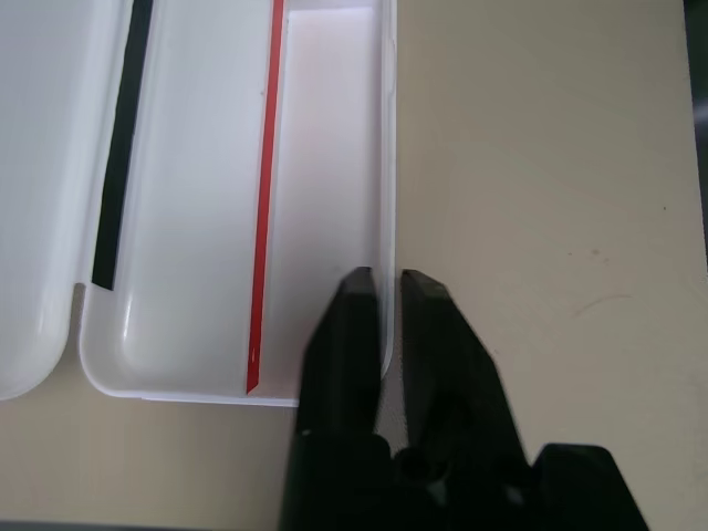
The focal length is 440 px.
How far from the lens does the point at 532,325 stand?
0.122 metres

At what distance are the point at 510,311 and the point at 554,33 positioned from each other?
0.093m

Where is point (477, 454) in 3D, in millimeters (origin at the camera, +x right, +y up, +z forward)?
(18, -27, 62)

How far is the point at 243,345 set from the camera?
0.126 metres

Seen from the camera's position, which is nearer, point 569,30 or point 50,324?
point 50,324

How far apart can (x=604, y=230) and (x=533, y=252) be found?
0.022 m

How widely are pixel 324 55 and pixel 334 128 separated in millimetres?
26

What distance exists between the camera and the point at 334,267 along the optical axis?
0.427 feet

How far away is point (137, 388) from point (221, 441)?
0.093 ft

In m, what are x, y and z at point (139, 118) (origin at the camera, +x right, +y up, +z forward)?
(-0.070, 0.049, 0.141)

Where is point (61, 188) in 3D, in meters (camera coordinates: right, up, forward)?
(-0.079, 0.022, 0.117)

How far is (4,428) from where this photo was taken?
0.126m

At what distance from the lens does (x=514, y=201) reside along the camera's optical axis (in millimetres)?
130

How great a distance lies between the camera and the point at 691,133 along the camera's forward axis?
5.13 inches

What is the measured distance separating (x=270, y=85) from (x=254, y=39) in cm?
1.8

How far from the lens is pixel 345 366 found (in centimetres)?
7.9

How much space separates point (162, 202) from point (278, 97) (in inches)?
1.96

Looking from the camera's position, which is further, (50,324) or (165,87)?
(165,87)

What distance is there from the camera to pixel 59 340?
0.376ft

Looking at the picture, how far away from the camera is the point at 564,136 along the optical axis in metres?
0.133
